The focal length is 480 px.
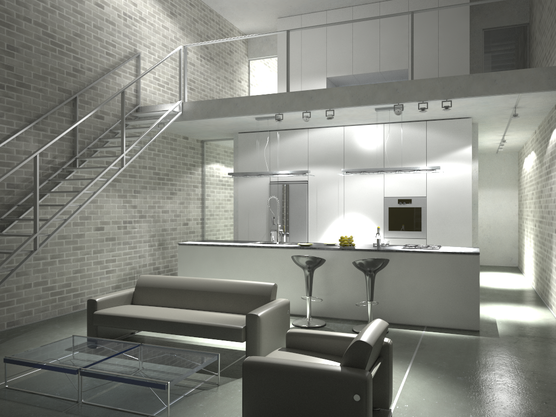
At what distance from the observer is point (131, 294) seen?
5775 mm

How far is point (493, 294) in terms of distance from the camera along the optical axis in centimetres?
859

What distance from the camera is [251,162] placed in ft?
30.3

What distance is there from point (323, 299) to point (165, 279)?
2.24 meters

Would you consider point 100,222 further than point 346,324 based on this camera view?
Yes

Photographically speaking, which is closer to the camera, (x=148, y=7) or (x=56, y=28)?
(x=56, y=28)

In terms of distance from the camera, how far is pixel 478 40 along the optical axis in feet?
34.2

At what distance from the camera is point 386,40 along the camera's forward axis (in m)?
10.4

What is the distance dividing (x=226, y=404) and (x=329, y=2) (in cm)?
913

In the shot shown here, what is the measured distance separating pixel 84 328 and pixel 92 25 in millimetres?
4526

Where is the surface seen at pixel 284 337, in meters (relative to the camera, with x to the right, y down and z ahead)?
(0.07, 1.36, 5.09)

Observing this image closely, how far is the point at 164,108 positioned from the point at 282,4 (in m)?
4.17

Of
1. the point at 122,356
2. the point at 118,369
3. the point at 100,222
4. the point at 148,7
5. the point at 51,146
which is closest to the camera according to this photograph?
the point at 118,369

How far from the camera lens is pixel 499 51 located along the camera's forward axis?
1031 cm

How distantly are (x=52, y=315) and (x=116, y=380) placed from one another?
3.63m

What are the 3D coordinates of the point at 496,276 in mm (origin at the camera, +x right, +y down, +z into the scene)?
(4922, 1526, 10871)

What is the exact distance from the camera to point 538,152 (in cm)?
856

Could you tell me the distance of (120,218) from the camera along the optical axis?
800cm

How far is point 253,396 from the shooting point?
10.2ft

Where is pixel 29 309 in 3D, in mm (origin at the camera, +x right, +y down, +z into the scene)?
(-3278, 1329, 6355)

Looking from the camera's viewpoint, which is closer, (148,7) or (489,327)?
(489,327)

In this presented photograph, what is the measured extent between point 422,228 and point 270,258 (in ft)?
8.99

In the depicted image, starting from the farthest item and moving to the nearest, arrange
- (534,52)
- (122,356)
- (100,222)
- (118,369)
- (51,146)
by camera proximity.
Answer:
(534,52), (100,222), (51,146), (122,356), (118,369)
